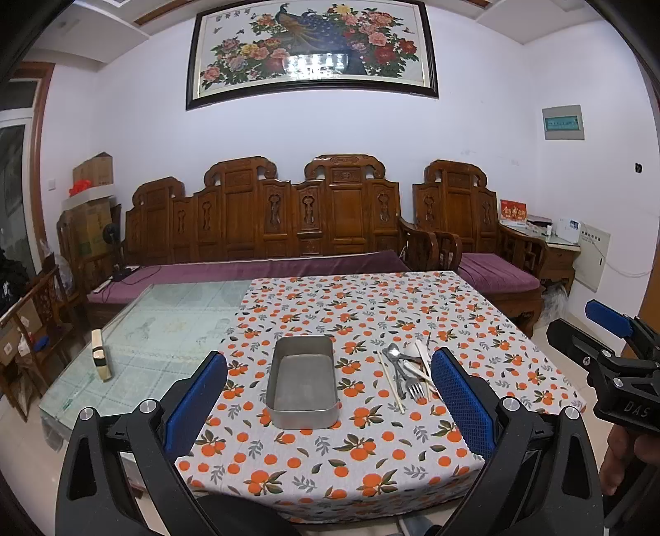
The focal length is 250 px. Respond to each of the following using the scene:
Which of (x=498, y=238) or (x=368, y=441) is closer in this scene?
(x=368, y=441)

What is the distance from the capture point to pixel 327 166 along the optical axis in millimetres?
1526

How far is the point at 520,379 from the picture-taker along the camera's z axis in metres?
0.422

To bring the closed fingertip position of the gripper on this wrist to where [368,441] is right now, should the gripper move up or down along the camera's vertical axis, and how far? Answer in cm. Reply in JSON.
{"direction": "down", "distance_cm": 23.0}

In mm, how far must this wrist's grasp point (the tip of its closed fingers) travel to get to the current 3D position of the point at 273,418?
325

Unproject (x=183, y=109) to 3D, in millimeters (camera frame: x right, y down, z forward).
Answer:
(-1081, -1270, 1324)

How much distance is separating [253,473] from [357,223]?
149.3cm

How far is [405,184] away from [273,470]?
1.717 m

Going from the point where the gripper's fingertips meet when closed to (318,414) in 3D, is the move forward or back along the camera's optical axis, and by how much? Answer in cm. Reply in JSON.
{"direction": "forward", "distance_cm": 23.4}

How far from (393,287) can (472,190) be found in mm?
1245

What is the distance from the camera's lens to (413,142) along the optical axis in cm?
148.7

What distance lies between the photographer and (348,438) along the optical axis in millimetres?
363

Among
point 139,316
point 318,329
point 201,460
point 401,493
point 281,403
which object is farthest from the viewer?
point 139,316

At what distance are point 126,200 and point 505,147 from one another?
3.118 meters

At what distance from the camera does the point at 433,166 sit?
151.9 centimetres

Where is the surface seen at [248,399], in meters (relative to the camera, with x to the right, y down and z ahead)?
(-0.159, 0.234, 0.443)

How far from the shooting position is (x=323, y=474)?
299mm

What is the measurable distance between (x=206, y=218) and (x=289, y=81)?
3.640 ft

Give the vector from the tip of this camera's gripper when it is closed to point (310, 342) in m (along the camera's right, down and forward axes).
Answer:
(-0.042, 0.102, 0.425)

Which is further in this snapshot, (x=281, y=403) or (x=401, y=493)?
(x=281, y=403)

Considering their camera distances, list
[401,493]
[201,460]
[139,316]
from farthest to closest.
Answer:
[139,316] → [201,460] → [401,493]

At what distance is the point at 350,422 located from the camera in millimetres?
395

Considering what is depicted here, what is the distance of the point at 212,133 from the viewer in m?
1.428

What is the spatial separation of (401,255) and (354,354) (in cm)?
105.0

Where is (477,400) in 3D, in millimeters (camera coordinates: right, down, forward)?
(53, 43, 72)

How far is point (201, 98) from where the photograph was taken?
51.20 inches

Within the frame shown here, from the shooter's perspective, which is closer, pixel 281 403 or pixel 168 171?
pixel 281 403
